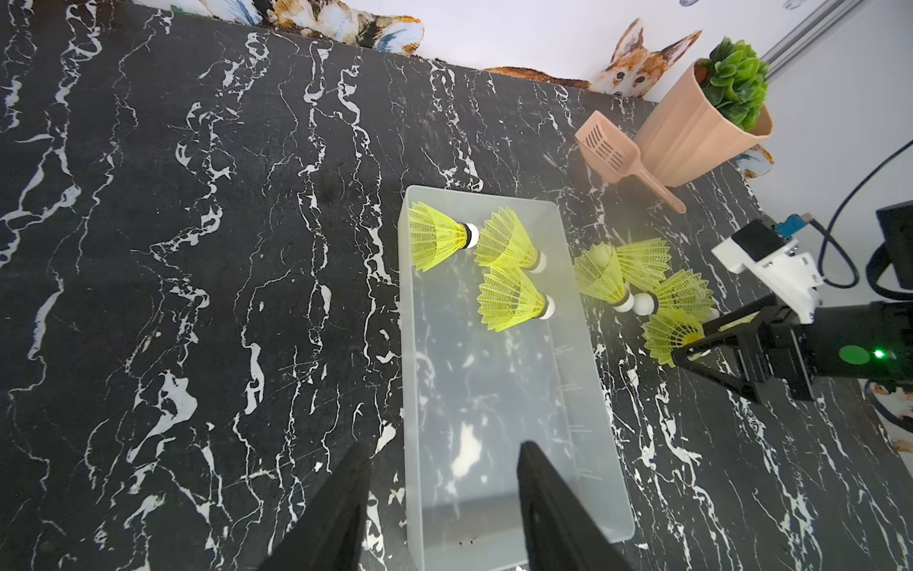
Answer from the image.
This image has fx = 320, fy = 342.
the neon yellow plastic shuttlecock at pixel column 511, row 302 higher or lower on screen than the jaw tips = higher
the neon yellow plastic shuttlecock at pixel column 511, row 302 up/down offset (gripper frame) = down by 67 millimeters
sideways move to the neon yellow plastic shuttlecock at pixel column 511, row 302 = right by 62 millimeters
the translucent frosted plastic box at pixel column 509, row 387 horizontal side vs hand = right
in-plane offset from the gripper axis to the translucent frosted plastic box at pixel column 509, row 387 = right by 62 millimeters, down by 145 millimeters
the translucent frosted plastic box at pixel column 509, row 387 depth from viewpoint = 316 millimeters
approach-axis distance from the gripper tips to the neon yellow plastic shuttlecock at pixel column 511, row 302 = 199 millimeters
